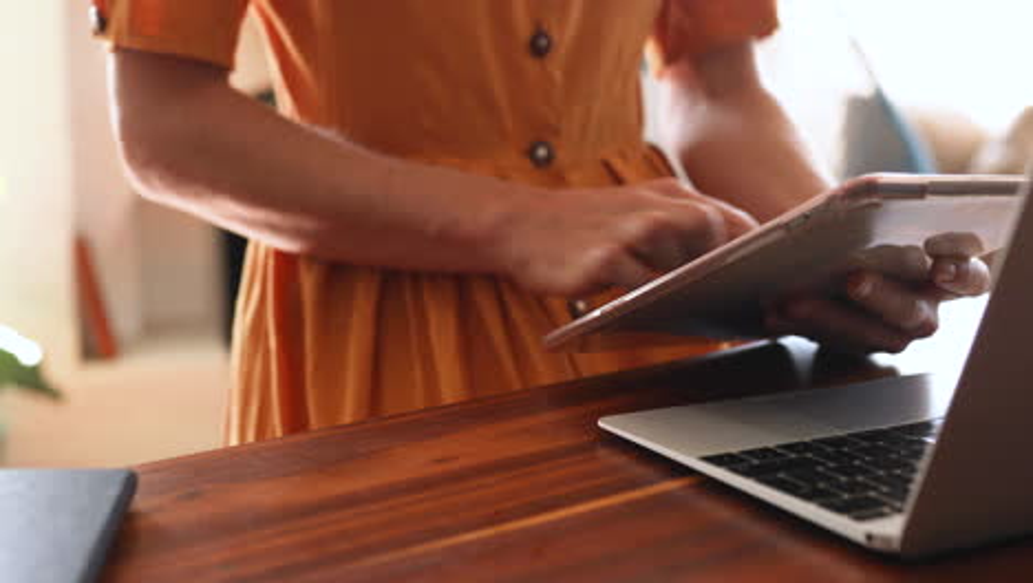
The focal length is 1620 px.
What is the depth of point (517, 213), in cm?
138.4
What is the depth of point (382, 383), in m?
1.467
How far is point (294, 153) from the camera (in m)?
1.402
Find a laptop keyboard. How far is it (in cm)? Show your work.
Position in the image: (842, 469)
Edge pixels: (703, 460), (917, 464)
Size in pixels = √((917 − 703)² + (464 − 460)²) = 214 px
True size ≈ 13.0 cm
Distance = focal length × true size ÷ size in pixels = 1620 × 13.0 ÷ 214 = 98.4 cm
